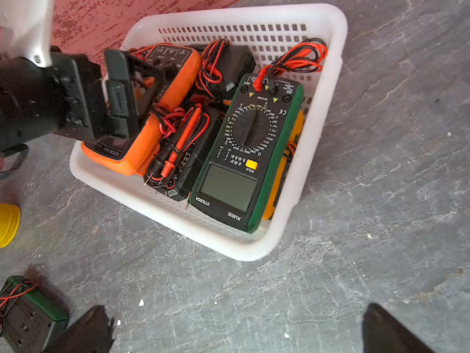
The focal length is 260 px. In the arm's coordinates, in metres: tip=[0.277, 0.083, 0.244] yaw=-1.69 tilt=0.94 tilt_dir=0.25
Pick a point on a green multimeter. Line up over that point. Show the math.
Green multimeter: pixel (232, 189)
Going straight down, the gripper lands at: (326, 300)
Offset right in the image ≈ -0.076 m
Offset up in the image ≈ 0.107 m
Image right, in the arm's axes = (cos(yaw), sin(yaw)) = (cos(-1.69), sin(-1.69)) = (-0.119, -0.993)
Image up, in the arm's axes = (-sin(yaw), cos(yaw)) = (0.993, -0.119)
Move = offset right · image right + offset up · image up = -0.076 · (-0.119, -0.993) + 0.107 · (0.993, -0.119) = (0.115, 0.063) m
New position = tip + move = (0.277, 0.083) + (0.115, 0.063) = (0.392, 0.146) m
Distance to move = √(0.115² + 0.063²) = 0.131 m
Lined up already (within 0.02 m)? 0.131 ≥ 0.02, so no
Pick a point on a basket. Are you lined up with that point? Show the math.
Basket: pixel (268, 27)
Going straight down, the gripper lands at: (326, 300)
Offset right in the image ≈ -0.019 m
Offset up in the image ≈ 0.291 m
Image right, in the arm's axes = (cos(yaw), sin(yaw)) = (cos(-1.69), sin(-1.69)) = (-0.119, -0.993)
Image up, in the arm's axes = (-sin(yaw), cos(yaw)) = (0.993, -0.119)
Move = offset right · image right + offset up · image up = -0.019 · (-0.119, -0.993) + 0.291 · (0.993, -0.119) = (0.291, -0.016) m
New position = tip + move = (0.277, 0.083) + (0.291, -0.016) = (0.568, 0.067) m
Distance to move = √(0.291² + (-0.016)²) = 0.291 m
Lined up (within 0.02 m)? 0.291 ≥ 0.02, so no
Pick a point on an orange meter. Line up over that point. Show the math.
Orange meter: pixel (126, 155)
Going straight down, the gripper lands at: (326, 300)
Offset right in the image ≈ -0.165 m
Offset up in the image ≈ 0.132 m
Image right, in the arm's axes = (cos(yaw), sin(yaw)) = (cos(-1.69), sin(-1.69)) = (-0.119, -0.993)
Image up, in the arm's axes = (-sin(yaw), cos(yaw)) = (0.993, -0.119)
Move = offset right · image right + offset up · image up = -0.165 · (-0.119, -0.993) + 0.132 · (0.993, -0.119) = (0.151, 0.148) m
New position = tip + move = (0.277, 0.083) + (0.151, 0.148) = (0.428, 0.231) m
Distance to move = √(0.151² + 0.148²) = 0.211 m
Lined up already (within 0.02 m)? 0.211 ≥ 0.02, so no
